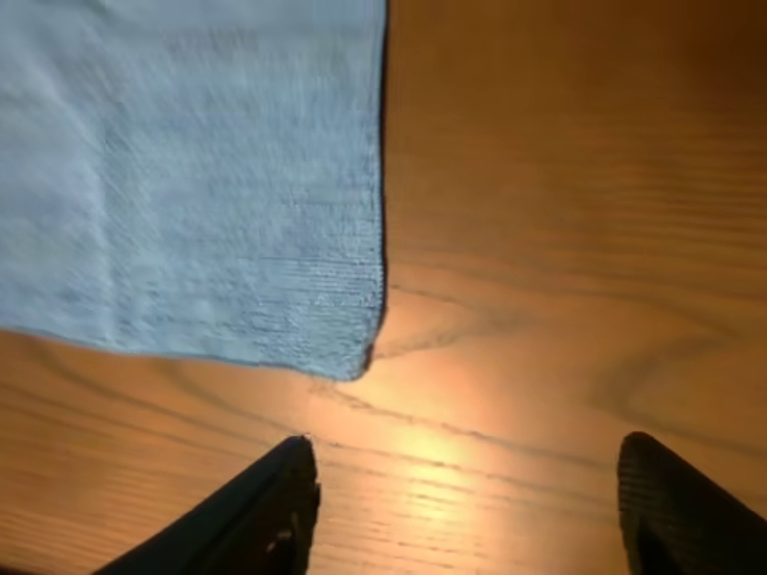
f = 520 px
lateral offset of the cloth at (166, 166) from the gripper fingers?

left 153mm

From the tips of the fingers, how far forward along the approach axis is the cloth at (166, 166)?

196mm

How far vertically does the cloth at (166, 166) sit from the gripper's forward line, in the gripper's own frame?

up 16mm

